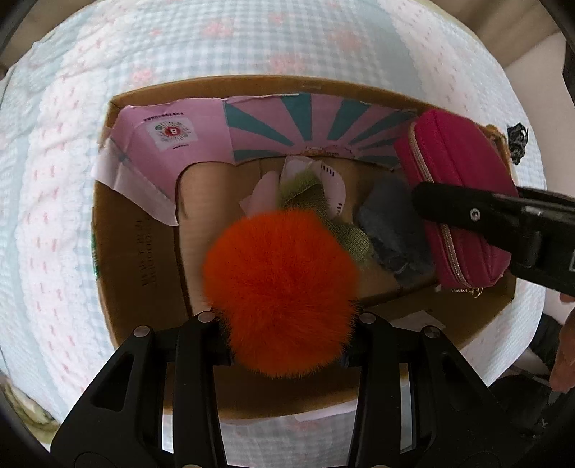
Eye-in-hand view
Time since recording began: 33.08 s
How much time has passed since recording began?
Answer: 33.08 seconds have passed since recording began.
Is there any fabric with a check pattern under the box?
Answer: Yes, a checked cloth
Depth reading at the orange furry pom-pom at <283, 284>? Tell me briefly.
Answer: Roughly 7.6 centimetres.
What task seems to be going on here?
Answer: Moving items in or out of a box
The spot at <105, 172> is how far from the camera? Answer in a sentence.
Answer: It's roughly 8.2 centimetres from the lens.
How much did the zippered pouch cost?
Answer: Can't tell from the photo
